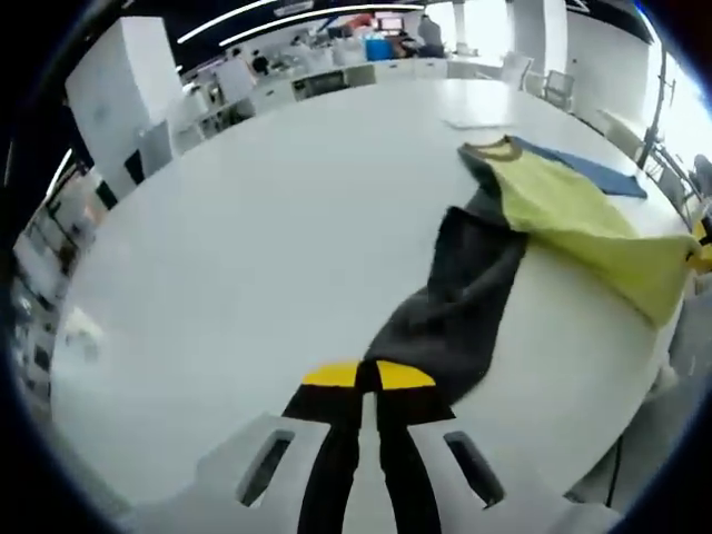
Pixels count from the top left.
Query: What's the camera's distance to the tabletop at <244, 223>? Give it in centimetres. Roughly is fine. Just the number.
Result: 31
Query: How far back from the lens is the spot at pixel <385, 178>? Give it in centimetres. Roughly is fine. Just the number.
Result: 33
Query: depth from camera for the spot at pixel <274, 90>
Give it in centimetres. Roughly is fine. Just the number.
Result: 162
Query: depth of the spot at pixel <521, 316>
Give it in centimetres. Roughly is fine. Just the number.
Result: 18
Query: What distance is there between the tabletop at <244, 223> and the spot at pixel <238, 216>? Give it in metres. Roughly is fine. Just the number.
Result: 0.03
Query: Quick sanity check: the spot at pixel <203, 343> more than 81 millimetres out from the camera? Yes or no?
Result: yes
